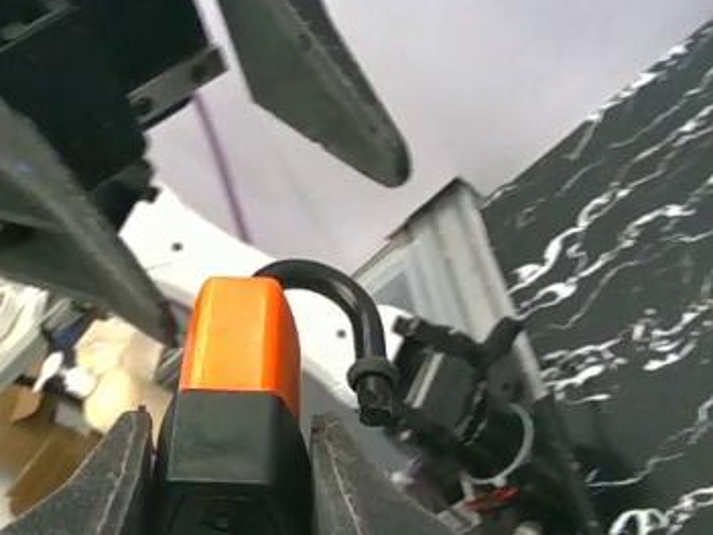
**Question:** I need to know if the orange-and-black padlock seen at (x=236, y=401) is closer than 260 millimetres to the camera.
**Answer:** yep

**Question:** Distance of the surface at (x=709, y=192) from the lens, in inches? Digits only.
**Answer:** 26.6

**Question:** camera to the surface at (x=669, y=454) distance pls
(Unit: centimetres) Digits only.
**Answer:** 57.9

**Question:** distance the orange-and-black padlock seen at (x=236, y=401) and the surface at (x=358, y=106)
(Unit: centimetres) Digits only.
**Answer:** 10.7

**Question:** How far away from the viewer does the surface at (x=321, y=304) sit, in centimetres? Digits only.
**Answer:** 57.4

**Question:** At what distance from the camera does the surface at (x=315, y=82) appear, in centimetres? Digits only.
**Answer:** 21.9

